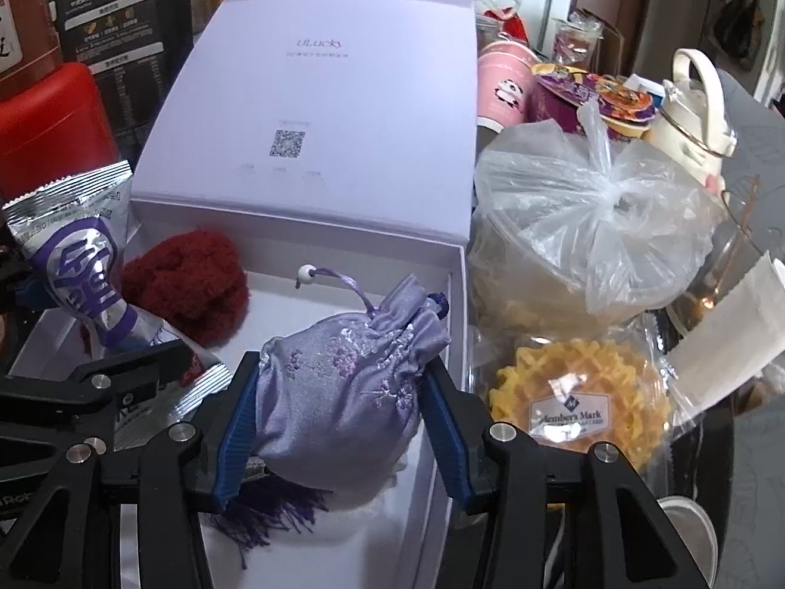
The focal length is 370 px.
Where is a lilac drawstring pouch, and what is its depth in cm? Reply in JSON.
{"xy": [337, 387], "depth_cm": 9.5}
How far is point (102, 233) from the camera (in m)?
0.13
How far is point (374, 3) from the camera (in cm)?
23.5
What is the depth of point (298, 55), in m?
0.23
